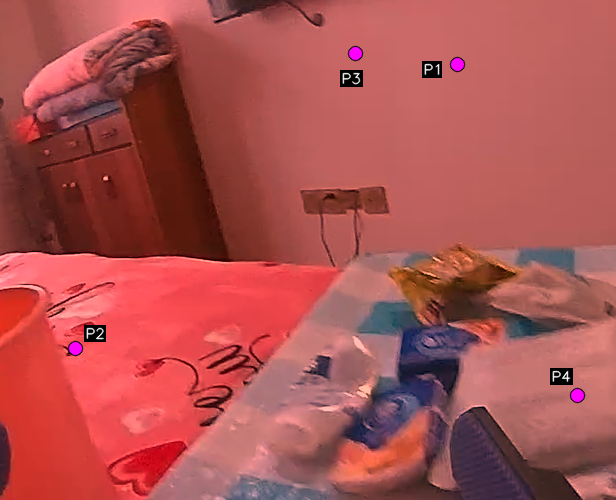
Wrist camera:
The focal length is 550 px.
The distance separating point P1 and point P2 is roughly 4.1 feet.
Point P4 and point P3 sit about 5.2 feet from each other.
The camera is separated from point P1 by 4.8 feet.
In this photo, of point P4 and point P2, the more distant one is point P2.
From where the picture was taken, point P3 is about 5.4 feet away.
